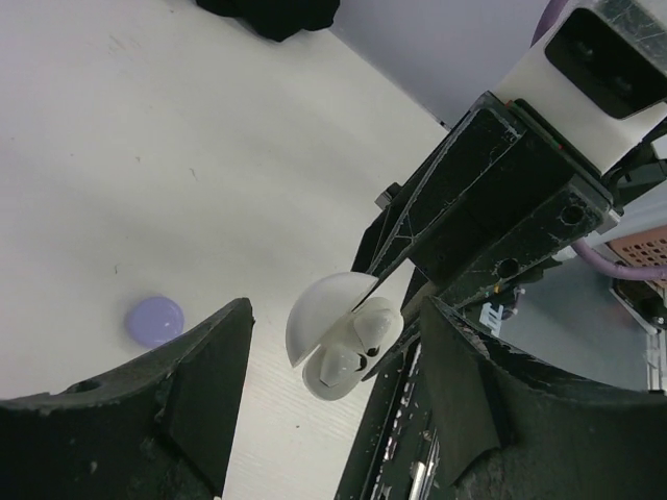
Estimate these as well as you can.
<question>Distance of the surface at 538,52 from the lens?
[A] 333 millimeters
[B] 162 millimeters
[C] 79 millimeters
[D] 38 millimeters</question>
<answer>[B]</answer>
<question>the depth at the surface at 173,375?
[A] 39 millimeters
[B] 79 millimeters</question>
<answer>[B]</answer>
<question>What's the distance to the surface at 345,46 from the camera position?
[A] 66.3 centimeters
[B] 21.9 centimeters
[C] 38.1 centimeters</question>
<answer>[A]</answer>
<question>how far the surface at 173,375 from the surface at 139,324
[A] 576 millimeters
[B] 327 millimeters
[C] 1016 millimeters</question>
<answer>[B]</answer>
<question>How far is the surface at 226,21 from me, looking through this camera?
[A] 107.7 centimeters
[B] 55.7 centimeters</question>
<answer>[B]</answer>
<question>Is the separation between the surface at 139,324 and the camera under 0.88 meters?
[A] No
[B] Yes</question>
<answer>[B]</answer>
